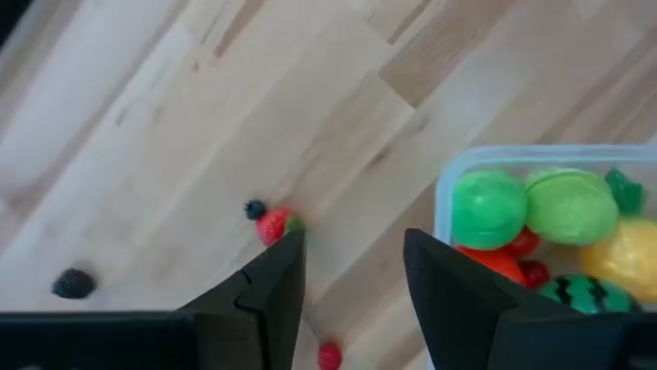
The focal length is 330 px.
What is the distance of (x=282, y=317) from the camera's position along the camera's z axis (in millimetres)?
73

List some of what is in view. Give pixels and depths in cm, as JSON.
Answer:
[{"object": "strawberry", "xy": [273, 226], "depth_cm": 24.0}, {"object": "dark berry", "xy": [253, 210], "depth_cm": 25.5}]

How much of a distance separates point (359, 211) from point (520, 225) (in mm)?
109

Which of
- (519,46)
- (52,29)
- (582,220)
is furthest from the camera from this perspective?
(52,29)

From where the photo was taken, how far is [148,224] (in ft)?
0.92

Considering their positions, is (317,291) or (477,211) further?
(317,291)

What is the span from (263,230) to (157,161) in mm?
110

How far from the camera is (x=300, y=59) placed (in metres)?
0.25

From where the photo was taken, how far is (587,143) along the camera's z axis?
235mm

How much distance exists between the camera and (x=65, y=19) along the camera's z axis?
0.852ft

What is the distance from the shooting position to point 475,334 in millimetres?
65

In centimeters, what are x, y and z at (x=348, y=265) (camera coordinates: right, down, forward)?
(1.4, 6.0, 26.0)

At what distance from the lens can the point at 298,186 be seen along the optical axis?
0.854 feet

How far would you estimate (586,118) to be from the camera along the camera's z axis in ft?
0.77

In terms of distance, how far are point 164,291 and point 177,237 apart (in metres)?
0.05

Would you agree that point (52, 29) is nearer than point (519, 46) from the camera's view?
No

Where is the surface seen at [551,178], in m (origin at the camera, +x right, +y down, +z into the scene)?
(0.136, -0.006, 0.203)

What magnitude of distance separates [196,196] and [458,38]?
0.767 feet
